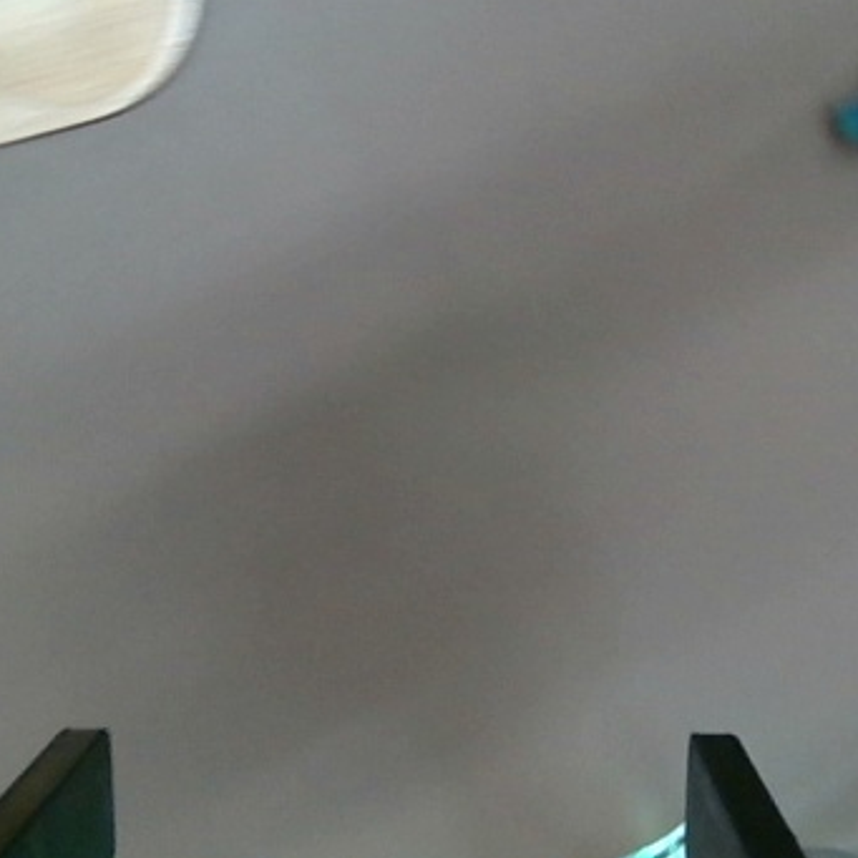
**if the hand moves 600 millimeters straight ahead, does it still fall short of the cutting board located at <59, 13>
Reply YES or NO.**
NO

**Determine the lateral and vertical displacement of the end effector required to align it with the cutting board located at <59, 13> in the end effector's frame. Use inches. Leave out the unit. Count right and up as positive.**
-7.2, 8.3

